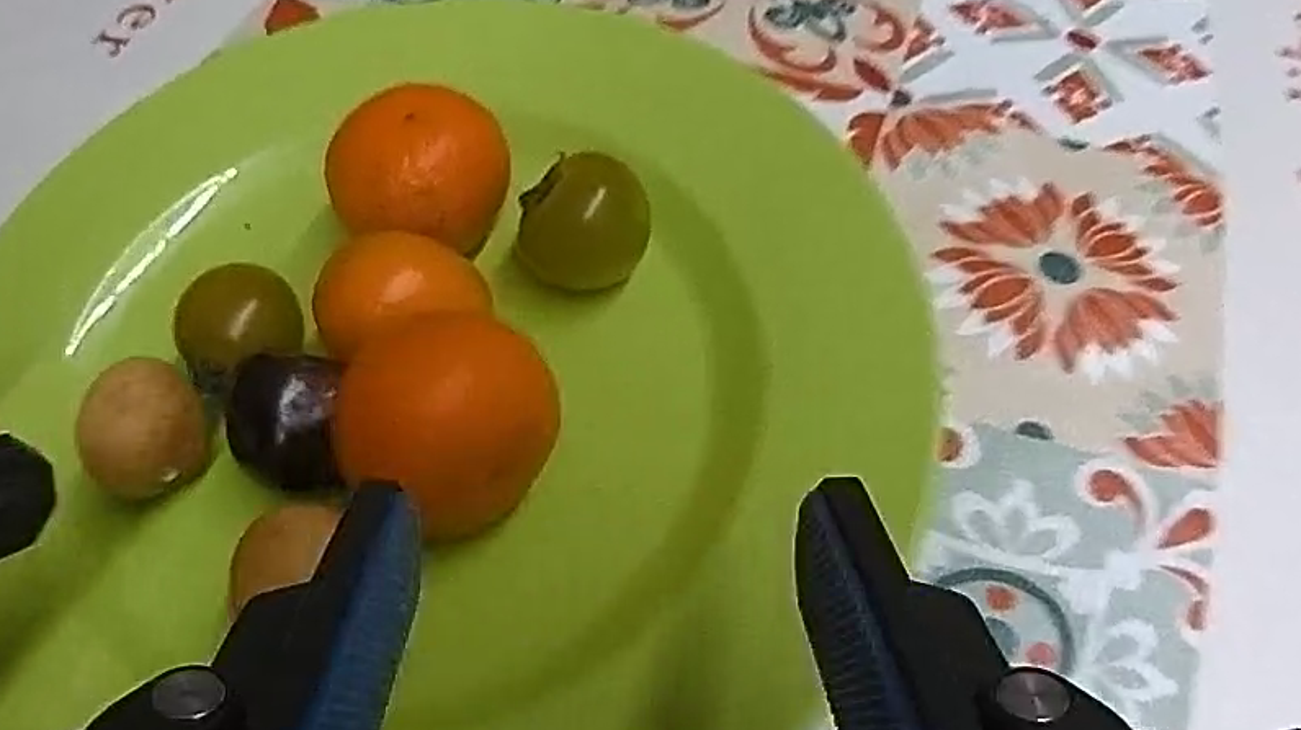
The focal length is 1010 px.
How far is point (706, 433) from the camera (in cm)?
18.9
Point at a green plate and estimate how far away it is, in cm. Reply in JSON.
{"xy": [726, 413], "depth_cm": 18.9}
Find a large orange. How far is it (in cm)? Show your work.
Position in the image: (447, 422)
Opposite edges: (355, 353), (536, 480)
Size in pixels = sqrt((536 - 355)^2 + (480 - 353)^2) = 221 px
Real size: about 3.7 cm
Depth = focal length * real size / size in pixels = 1010 * 3.7 / 221 = 16.9 cm
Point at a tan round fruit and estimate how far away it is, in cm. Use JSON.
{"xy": [141, 427], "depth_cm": 17.7}
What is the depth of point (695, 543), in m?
0.17
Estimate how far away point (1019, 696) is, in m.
0.08
